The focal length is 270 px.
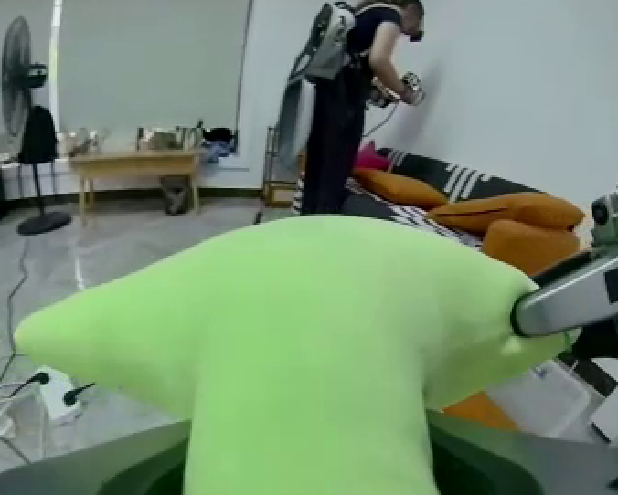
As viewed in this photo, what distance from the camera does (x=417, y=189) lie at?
137.9 centimetres

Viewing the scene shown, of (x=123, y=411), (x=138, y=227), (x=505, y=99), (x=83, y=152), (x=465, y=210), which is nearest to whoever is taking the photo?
(x=123, y=411)

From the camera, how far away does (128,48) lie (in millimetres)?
1885

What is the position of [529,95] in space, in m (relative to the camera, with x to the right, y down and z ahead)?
(1.081, -0.785, 1.073)

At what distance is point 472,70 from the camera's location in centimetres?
135.7

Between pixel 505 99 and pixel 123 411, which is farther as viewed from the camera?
pixel 505 99

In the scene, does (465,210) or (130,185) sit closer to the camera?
(465,210)

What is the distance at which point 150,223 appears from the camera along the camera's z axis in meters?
1.78

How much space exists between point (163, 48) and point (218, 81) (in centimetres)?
57.3

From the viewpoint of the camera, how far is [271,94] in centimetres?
240.0

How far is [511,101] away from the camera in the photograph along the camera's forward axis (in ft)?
3.84

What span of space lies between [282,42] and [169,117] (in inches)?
48.00

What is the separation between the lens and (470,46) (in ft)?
4.40

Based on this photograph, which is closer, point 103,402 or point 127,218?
point 103,402

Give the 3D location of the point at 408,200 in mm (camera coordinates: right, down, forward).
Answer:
(507, -249, 1359)

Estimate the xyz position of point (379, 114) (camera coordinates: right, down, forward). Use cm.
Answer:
(57.8, -112.5, 217.1)

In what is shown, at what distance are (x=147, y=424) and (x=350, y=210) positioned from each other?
4.177ft

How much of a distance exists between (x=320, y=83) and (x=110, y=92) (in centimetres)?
201.1

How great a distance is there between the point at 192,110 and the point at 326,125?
63.87 inches

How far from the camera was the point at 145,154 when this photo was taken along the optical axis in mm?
1761

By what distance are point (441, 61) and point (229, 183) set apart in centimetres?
199.8

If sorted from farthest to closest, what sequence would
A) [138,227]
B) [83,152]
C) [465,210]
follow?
[83,152] > [138,227] > [465,210]

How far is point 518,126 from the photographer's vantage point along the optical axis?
1.15m
